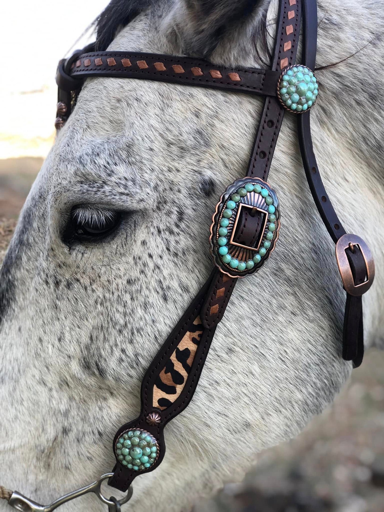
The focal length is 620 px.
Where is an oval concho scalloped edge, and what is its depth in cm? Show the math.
Position in the image: (228, 224)
Endpoints: (232, 277), (256, 177)
Apparent span = sqrt((256 - 232)^2 + (277 - 177)^2) = 103 px
Physical span ≈ 7.9 cm
Distance = focal length * physical span / apparent span = 620 * 7.9 / 103 = 47.6 cm
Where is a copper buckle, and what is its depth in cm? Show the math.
Position in the image: (347, 267)
Endpoints: (347, 233), (360, 295)
Apparent span = sqrt((360 - 347)^2 + (295 - 233)^2) = 63 px
Physical span ≈ 5.0 cm
Distance = focal length * physical span / apparent span = 620 * 5.0 / 63 = 49.2 cm
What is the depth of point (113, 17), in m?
0.566
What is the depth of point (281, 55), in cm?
49.4
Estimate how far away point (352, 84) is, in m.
0.515
